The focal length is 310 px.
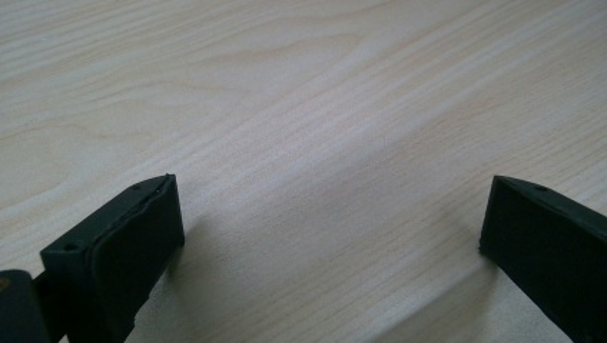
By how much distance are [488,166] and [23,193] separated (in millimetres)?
161

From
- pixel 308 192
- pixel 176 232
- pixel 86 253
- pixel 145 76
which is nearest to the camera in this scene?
pixel 86 253

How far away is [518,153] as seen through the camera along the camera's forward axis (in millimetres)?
110

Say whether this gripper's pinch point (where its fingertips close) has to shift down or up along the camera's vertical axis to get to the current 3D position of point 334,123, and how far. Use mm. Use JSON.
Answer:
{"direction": "up", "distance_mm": 26}

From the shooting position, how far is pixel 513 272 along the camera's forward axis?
2.98 inches

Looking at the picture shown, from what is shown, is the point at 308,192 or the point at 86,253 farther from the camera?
the point at 308,192

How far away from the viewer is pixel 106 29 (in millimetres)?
141

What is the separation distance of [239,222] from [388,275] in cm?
4.9

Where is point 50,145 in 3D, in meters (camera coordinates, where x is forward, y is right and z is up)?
(0.114, -0.094, 0.010)

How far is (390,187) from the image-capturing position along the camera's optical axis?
0.346 ft

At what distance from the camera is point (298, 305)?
0.090m

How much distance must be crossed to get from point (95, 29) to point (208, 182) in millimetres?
99

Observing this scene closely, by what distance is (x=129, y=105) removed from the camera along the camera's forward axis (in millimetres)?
122

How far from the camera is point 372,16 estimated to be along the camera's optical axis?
0.142m

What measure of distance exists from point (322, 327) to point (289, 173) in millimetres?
49

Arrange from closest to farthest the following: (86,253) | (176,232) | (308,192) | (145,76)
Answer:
(86,253) → (176,232) → (308,192) → (145,76)

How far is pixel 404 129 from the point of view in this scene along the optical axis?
0.115m

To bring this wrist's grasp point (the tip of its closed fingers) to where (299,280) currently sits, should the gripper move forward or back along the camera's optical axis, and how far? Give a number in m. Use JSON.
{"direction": "back", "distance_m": 0.021}

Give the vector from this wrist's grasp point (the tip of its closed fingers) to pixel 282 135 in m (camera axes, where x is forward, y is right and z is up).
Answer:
(0.002, -0.017, 0.021)

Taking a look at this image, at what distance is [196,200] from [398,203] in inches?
2.65

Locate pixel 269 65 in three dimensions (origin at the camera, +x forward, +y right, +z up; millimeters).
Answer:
(130, -14, 45)

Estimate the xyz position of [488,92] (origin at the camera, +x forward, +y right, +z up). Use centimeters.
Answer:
(12.2, 7.3, 3.1)

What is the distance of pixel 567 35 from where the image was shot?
0.135 metres

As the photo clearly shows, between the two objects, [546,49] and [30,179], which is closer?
[30,179]

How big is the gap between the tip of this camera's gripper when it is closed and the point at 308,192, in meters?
0.011

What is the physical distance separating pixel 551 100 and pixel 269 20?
12.1 cm
